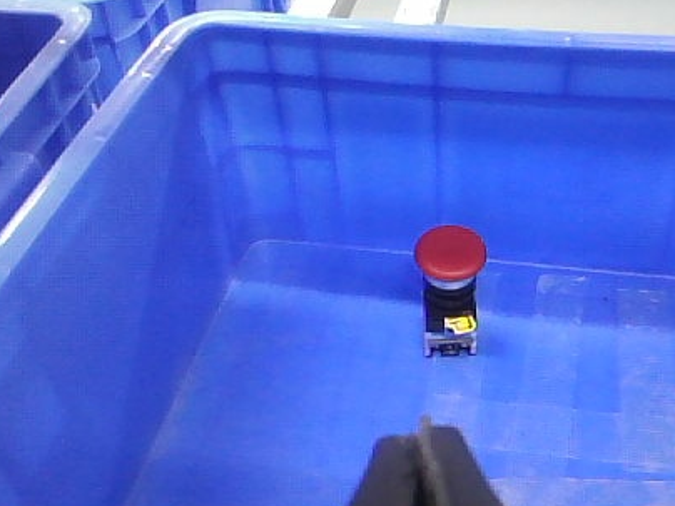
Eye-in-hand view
Where along the depth axis is the box at column 376, row 39, counting from the camera? 43.6 centimeters
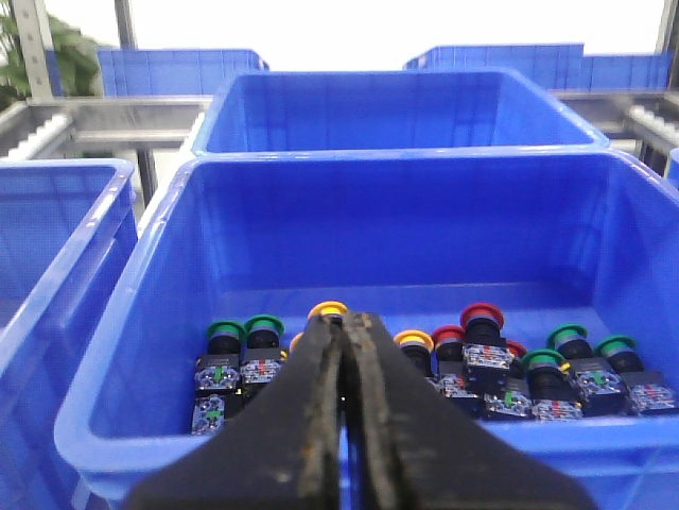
Where along the depth axis is the point at column 54, row 282, counting from the camera? 33.5 centimeters
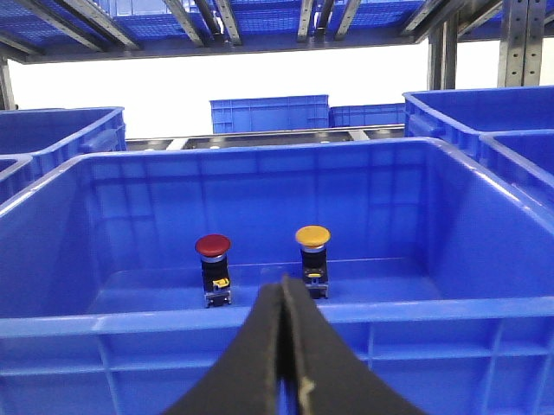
Where along the depth axis is the blue box at column 208, row 323, counting from the camera? 21.0 centimeters
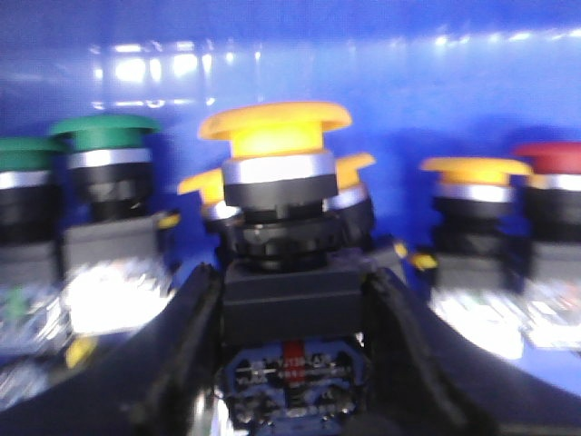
Where along the depth axis is the yellow button at column 275, row 173, counting from the camera? 10.7 centimeters
